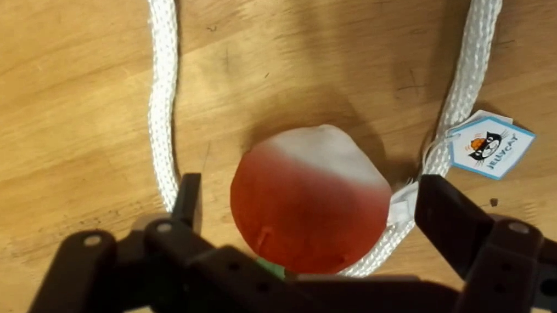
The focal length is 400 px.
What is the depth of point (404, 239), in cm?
26.5
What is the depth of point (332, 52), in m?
0.224
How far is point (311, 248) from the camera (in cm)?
19.2
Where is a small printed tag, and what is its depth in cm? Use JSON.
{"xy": [488, 146], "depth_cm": 22.5}
